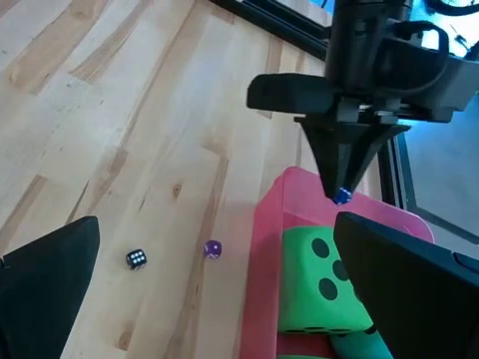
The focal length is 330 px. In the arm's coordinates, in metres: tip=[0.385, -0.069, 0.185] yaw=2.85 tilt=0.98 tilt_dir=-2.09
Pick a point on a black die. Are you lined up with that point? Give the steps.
Black die: at (135, 260)
Where the gripper would land if lowered straight down: (130, 326)
Error right in the image ≈ -0.003 m
Error up in the image ≈ 0.050 m
Image right, in the arm's axes = (cos(yaw), sin(yaw)) = (cos(2.85), sin(2.85)) = (-0.958, 0.287)
Image up, in the arm's axes = (-sin(yaw), cos(yaw)) = (-0.287, -0.958)
Move = error right * image right + error up * image up = -0.003 * (-0.958, 0.287) + 0.050 * (-0.287, -0.958) = (-0.011, -0.049) m
Goal = tip + move = (0.385, -0.069) + (-0.011, -0.049) = (0.374, -0.118) m
Length of the move = sqrt((-0.011)^2 + (-0.049)^2) = 0.050 m
Lined up (within 0.02 m)? 0.050 >= 0.02, so no
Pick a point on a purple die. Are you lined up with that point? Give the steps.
Purple die: at (212, 248)
Where the gripper would land if lowered straight down: (130, 326)
Error right in the image ≈ 0.068 m
Error up in the image ≈ 0.072 m
Image right, in the arm's axes = (cos(yaw), sin(yaw)) = (cos(2.85), sin(2.85)) = (-0.958, 0.287)
Image up, in the arm's axes = (-sin(yaw), cos(yaw)) = (-0.287, -0.958)
Move = error right * image right + error up * image up = 0.068 * (-0.958, 0.287) + 0.072 * (-0.287, -0.958) = (-0.086, -0.049) m
Goal = tip + move = (0.385, -0.069) + (-0.086, -0.049) = (0.299, -0.118) m
Length of the move = sqrt((-0.086)^2 + (-0.049)^2) = 0.099 m
Lined up (within 0.02 m)? 0.099 >= 0.02, so no
